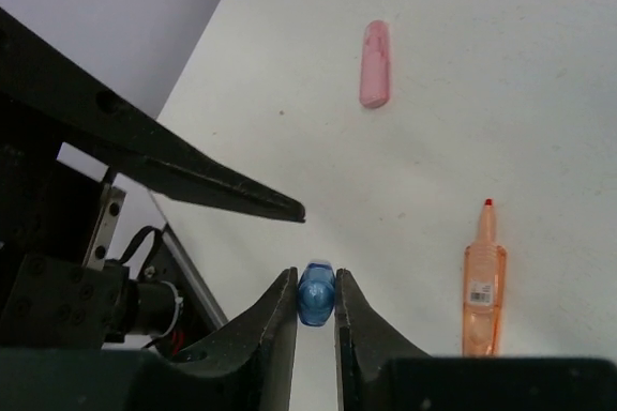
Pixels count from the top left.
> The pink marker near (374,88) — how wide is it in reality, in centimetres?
2.5 cm
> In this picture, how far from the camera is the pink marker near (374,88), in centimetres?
37.2 cm
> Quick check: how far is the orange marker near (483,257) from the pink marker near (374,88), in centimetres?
18.2 cm
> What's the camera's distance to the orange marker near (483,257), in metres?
0.283 m
